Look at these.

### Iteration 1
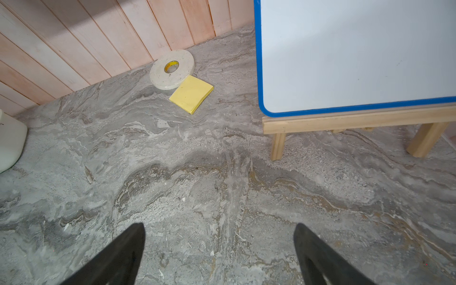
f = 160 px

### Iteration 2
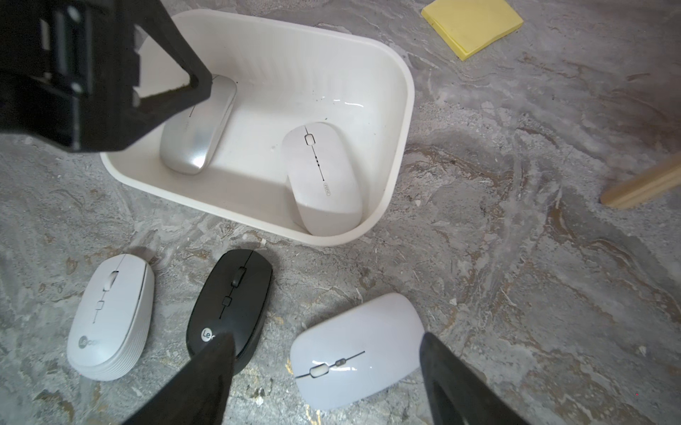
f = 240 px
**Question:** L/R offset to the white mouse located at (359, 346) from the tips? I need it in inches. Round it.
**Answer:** Right by 1 inch.

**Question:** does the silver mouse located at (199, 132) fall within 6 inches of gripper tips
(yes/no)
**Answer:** No.

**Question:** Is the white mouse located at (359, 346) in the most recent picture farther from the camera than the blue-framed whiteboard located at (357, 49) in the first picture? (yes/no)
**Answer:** Yes.

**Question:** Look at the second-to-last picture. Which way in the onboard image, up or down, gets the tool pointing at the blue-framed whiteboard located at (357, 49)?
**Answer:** Up.

